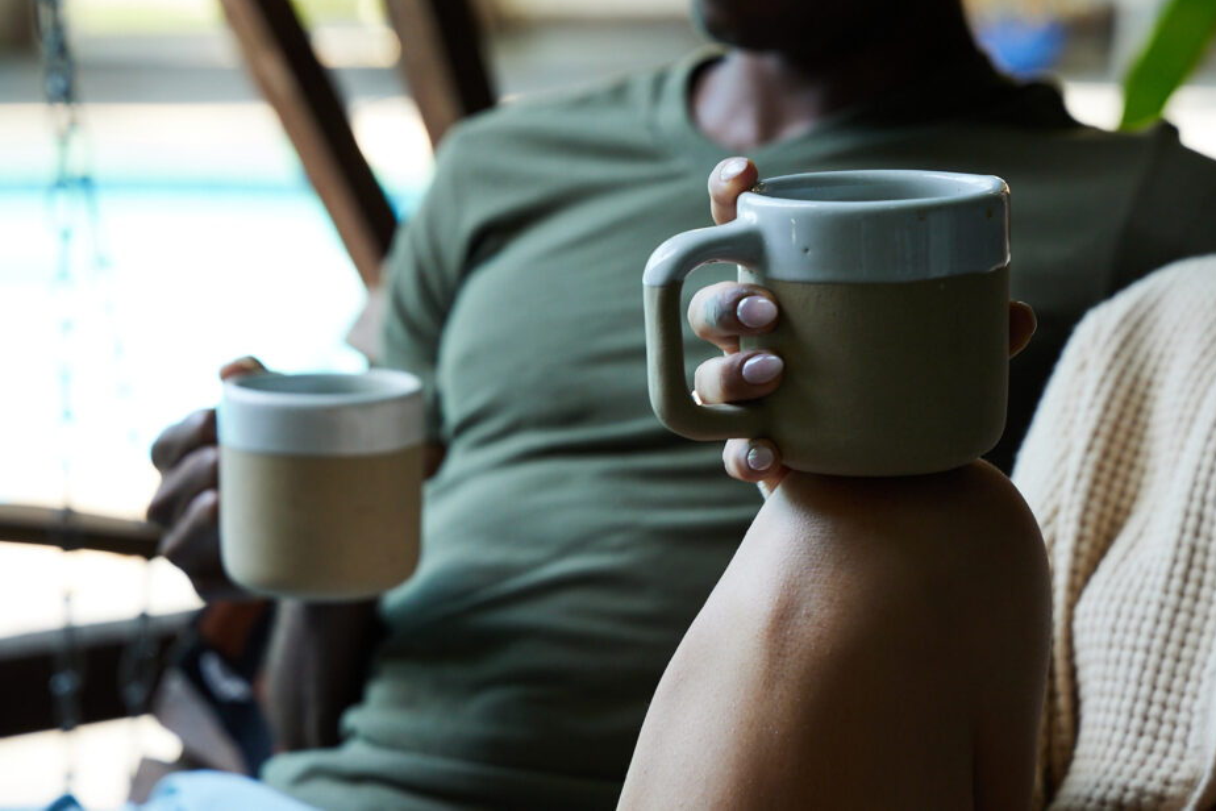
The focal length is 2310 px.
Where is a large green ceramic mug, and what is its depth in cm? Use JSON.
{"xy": [856, 319], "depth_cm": 77.3}
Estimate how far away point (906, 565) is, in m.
0.818
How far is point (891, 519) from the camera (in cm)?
82.2
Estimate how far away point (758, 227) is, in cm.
78.8
